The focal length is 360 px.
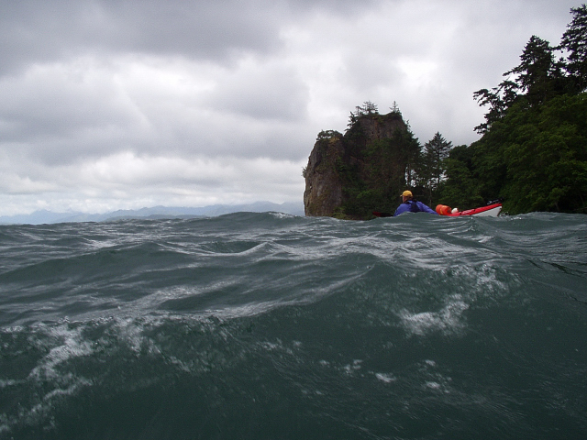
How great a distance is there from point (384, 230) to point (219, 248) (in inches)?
155

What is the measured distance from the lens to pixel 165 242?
24.9 feet

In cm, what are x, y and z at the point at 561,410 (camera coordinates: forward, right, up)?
(201, 151, -107)

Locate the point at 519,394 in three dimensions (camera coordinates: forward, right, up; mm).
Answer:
(2146, 1360, -1051)

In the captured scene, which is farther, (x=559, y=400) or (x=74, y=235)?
(x=74, y=235)

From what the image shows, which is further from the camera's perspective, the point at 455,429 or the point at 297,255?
the point at 297,255

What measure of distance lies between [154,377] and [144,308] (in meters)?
1.33

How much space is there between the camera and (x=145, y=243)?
7.32m

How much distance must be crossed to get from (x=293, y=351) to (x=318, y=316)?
577 mm

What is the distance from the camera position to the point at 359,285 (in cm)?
377

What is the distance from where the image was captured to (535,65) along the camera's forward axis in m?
32.6

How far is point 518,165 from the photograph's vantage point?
84.6 ft

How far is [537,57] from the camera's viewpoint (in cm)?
3328

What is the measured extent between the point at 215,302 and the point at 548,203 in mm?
26748

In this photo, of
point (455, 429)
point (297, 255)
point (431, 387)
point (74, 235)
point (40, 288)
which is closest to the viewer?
point (455, 429)

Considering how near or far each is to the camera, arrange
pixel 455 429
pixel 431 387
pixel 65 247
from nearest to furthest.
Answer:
pixel 455 429
pixel 431 387
pixel 65 247

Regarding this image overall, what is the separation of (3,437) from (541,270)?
16.3 ft

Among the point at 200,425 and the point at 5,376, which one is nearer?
the point at 200,425

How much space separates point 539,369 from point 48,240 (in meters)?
9.60

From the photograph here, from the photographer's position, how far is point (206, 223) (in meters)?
11.7

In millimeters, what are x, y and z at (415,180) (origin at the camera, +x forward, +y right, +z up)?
(48125, 16390, 5381)

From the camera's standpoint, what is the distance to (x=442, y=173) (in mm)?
44531

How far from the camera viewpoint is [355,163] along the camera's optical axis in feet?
195
